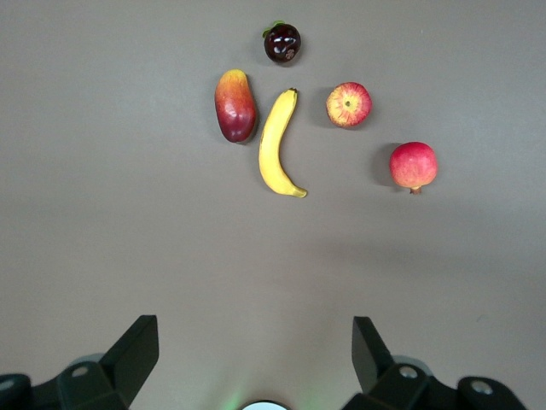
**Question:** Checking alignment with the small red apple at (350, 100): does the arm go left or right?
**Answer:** right

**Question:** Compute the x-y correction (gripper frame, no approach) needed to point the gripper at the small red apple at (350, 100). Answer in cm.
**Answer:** 12.8 centimetres to the right, 20.2 centimetres up

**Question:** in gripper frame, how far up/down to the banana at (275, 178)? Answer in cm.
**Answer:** 7.7 centimetres up

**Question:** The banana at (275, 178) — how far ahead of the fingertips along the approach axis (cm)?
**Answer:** 43.3 centimetres

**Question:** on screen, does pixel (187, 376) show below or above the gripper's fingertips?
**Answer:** below

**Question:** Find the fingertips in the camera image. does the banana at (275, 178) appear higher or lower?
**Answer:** higher

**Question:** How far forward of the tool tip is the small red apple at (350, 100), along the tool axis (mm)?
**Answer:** 379 millimetres

